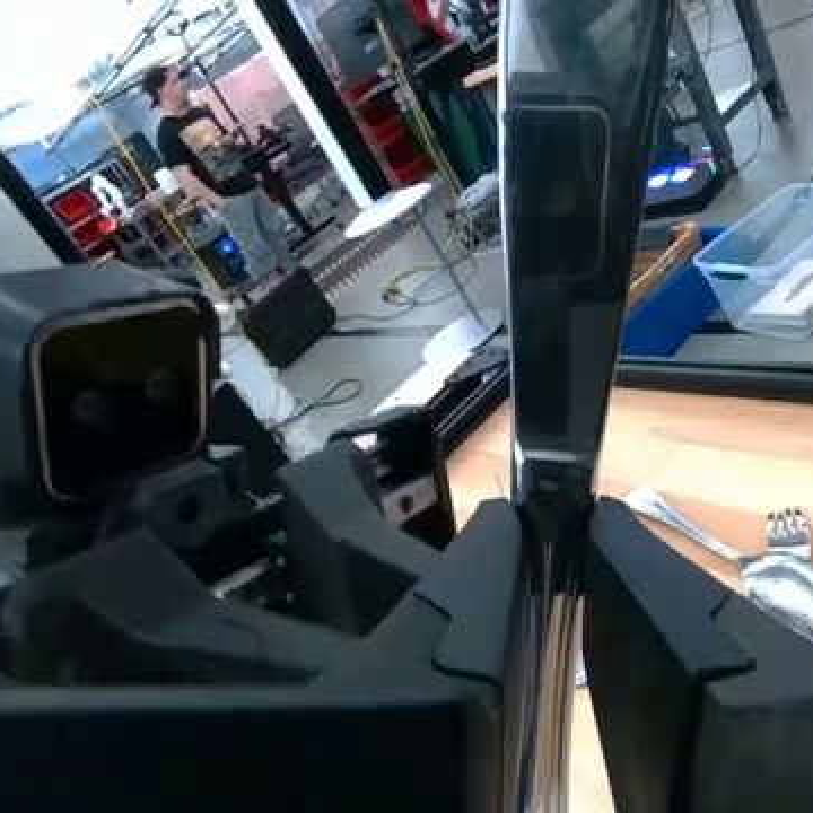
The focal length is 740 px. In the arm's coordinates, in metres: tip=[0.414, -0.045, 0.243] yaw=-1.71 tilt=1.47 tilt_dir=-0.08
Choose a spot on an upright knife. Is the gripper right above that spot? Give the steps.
Upright knife: pixel (558, 251)
Spot straight below the gripper: (551, 534)
Error right in the image ≈ 0.021 m
Error up in the image ≈ 0.001 m
Image right, in the arm's axes = (cos(yaw), sin(yaw)) = (cos(-1.71), sin(-1.71)) = (-0.139, -0.990)
Image up, in the arm's axes = (-sin(yaw), cos(yaw)) = (0.990, -0.139)
Move = error right × image right + error up × image up = 0.021 × (-0.139, -0.990) + 0.001 × (0.990, -0.139) = (-0.002, -0.021) m
Target = tip + move = (0.414, -0.045) + (-0.002, -0.021) = (0.412, -0.066) m
Distance to move = √((-0.002)² + (-0.021)²) = 0.021 m
Lined up (within 0.02 m)? 0.021 ≥ 0.02, so no
